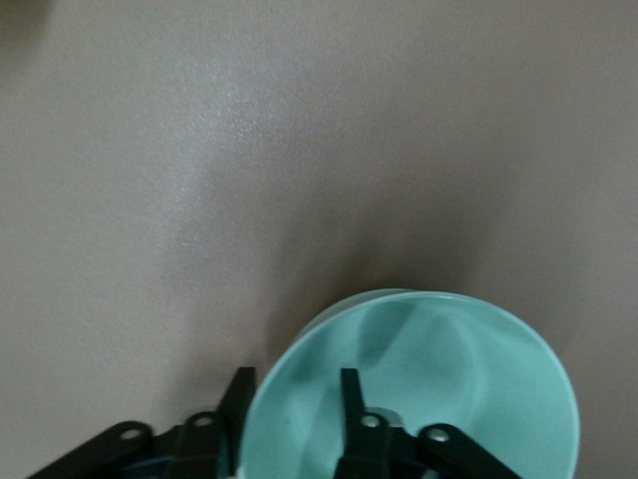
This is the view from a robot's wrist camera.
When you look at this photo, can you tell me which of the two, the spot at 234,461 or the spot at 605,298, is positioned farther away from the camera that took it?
The spot at 605,298.
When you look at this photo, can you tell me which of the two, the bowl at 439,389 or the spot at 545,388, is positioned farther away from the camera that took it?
The bowl at 439,389.
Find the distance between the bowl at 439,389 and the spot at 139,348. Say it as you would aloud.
Thirteen centimetres.
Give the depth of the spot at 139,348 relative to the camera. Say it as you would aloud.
Sixteen centimetres.
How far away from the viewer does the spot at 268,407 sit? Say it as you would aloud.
Fifteen centimetres.
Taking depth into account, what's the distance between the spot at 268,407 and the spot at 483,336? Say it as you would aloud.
Nine centimetres.
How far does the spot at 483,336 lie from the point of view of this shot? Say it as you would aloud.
Sixteen centimetres.
